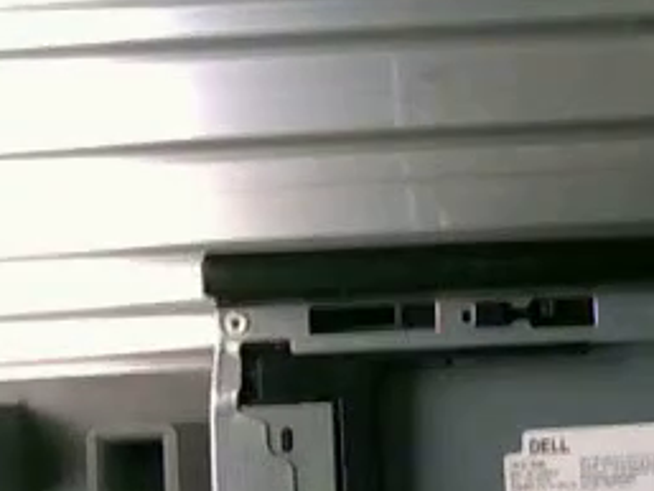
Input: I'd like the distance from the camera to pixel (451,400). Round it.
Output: 22 cm
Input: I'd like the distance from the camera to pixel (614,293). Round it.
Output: 21 cm
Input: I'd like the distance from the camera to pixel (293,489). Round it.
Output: 21 cm
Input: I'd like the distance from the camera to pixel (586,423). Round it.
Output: 21 cm
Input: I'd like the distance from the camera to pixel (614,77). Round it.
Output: 38 cm
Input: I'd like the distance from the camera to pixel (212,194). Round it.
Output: 40 cm
